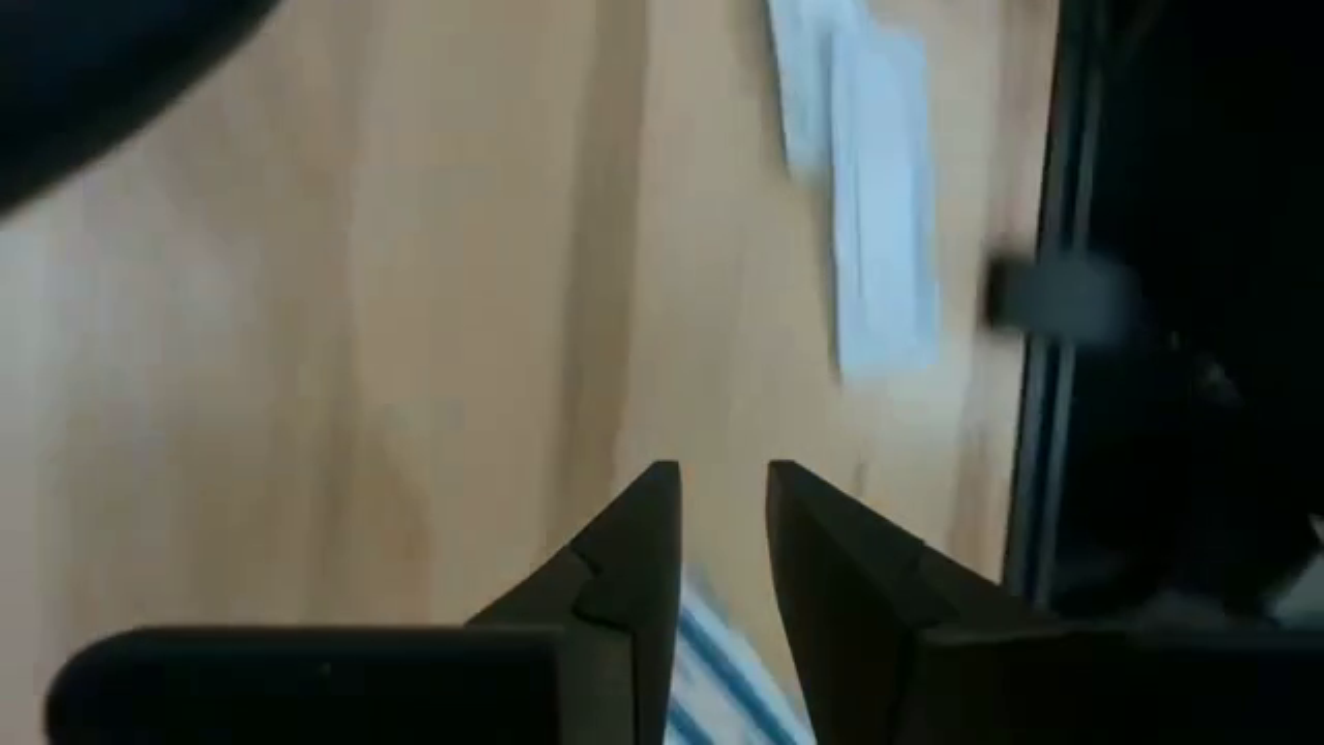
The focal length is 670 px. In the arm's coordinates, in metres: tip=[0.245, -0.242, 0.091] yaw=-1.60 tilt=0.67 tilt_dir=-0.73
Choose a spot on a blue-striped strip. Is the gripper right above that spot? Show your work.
Blue-striped strip: pixel (723, 667)
Spot straight below the gripper: (603, 490)
Error right in the image ≈ 0.035 m
Error up in the image ≈ -0.046 m
Image right, in the arm's axes = (cos(yaw), sin(yaw)) = (cos(-1.60), sin(-1.60)) = (-0.029, -1.000)
Image up, in the arm's axes = (-sin(yaw), cos(yaw)) = (1.000, -0.029)
Move = error right × image right + error up × image up = 0.035 × (-0.029, -1.000) + (-0.046) × (1.000, -0.029) = (-0.047, -0.034) m
Target = tip + move = (0.245, -0.242) + (-0.047, -0.034) = (0.198, -0.276) m
Length of the move = √((-0.047)² + (-0.034)²) = 0.058 m
Lined up (within 0.02 m)? 0.058 ≥ 0.02, so no
